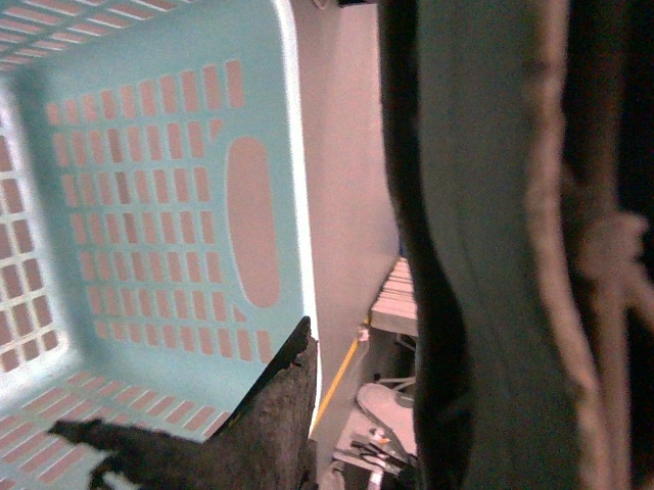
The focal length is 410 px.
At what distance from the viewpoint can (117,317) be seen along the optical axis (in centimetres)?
30.5

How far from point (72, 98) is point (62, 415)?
0.21 m

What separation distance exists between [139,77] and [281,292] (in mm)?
156

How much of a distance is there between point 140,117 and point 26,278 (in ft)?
0.47

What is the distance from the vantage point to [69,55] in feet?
0.81

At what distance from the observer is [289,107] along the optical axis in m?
0.21

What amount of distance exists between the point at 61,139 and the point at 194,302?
14.1cm

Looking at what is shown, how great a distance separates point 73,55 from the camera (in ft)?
0.81

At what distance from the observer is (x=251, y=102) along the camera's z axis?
229 millimetres

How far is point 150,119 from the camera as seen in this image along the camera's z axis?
253 millimetres

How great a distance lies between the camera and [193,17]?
22.0 cm

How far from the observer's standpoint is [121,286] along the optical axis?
29.6cm

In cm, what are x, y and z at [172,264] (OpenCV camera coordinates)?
(-10.6, 1.0, 28.0)

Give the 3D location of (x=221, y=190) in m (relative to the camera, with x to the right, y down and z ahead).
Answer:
(-0.067, -0.038, 0.258)

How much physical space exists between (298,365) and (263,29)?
192 millimetres

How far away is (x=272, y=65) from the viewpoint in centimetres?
21.8

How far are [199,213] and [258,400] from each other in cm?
21.4

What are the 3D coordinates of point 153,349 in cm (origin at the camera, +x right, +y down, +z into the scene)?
(-12.8, 7.4, 30.2)
